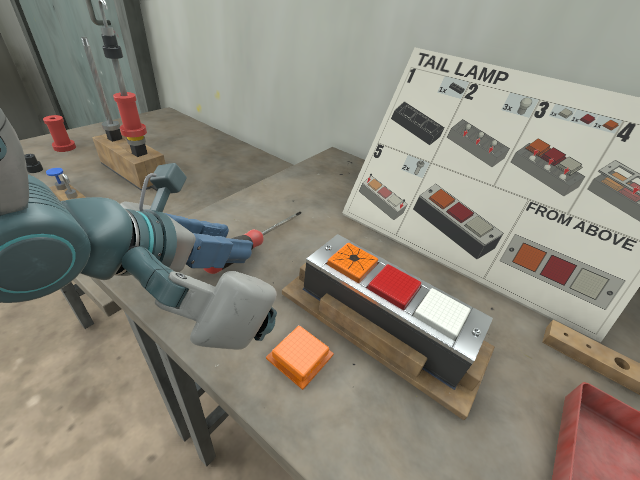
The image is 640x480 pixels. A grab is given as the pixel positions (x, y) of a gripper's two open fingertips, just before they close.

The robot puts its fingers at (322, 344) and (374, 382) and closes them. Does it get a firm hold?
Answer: No

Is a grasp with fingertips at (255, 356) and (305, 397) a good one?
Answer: No

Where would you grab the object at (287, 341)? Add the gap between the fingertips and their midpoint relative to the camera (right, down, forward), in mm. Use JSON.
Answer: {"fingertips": [[278, 336], [325, 374]], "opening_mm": 73, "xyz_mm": [-22, 134, 386]}

